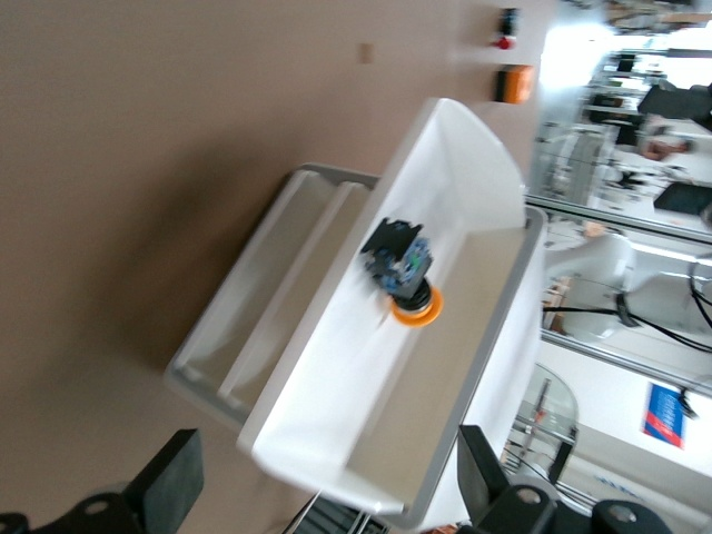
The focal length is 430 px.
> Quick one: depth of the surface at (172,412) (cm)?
I'd say 45.5 cm.
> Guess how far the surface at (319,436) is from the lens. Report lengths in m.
Its depth is about 0.303 m.
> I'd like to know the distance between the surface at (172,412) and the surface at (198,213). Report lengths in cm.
Around 21.4 cm.
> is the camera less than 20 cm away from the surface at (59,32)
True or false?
False.
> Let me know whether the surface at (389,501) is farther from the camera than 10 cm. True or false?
True.
